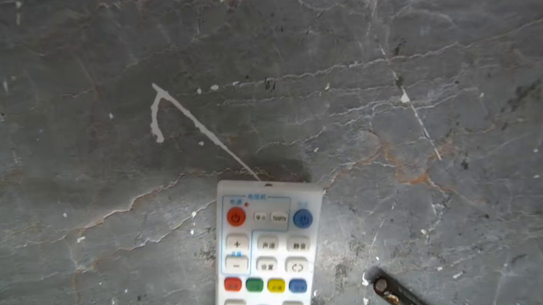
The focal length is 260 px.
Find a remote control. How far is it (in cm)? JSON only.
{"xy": [268, 213], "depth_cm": 12.1}
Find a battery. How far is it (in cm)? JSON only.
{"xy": [388, 288], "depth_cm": 14.1}
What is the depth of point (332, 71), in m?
0.119
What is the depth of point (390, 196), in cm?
13.5
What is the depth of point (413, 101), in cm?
12.2
